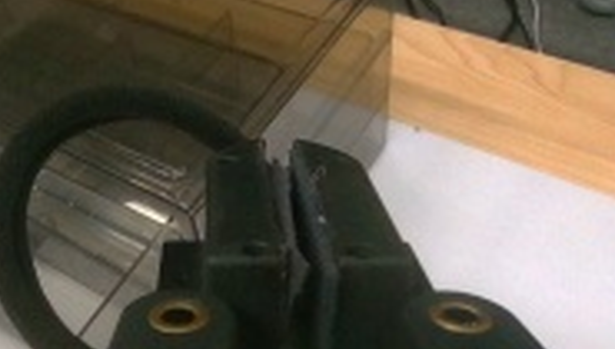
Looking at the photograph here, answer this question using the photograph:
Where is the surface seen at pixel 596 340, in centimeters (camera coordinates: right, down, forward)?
(10.6, 6.2, 28.6)

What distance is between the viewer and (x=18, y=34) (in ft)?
0.991

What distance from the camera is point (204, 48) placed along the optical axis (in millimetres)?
282

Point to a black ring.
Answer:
(18, 267)

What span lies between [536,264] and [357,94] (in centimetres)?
10.1

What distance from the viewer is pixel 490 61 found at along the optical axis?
414mm

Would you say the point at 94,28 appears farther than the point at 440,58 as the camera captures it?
No

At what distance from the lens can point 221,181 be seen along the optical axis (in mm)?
100

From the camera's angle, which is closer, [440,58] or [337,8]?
[337,8]

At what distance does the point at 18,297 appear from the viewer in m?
0.125

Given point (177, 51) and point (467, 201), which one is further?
point (467, 201)

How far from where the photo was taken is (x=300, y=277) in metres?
0.088

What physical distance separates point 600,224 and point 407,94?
4.95 inches

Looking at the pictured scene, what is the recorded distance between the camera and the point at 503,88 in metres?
0.400

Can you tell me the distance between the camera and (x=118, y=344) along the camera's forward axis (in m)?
0.067

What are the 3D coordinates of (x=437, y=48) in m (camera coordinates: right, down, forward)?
(0.072, -0.072, 0.424)

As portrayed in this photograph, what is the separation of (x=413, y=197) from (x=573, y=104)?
0.115 metres

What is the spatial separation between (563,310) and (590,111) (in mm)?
132
